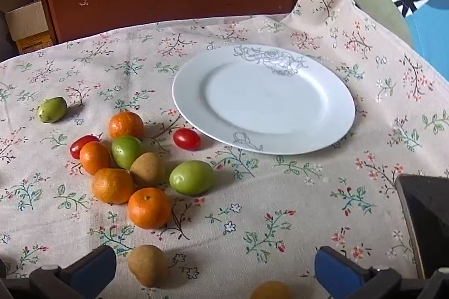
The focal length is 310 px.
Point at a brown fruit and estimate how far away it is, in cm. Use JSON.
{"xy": [147, 264], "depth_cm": 18.6}
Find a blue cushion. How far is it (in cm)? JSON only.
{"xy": [445, 4], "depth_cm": 19.7}
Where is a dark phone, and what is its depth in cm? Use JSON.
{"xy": [440, 229], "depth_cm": 21.2}
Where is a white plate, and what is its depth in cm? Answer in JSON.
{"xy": [334, 97], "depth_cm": 32.5}
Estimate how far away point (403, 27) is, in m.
0.266
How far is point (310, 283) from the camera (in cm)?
19.9
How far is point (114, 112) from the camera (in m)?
0.315
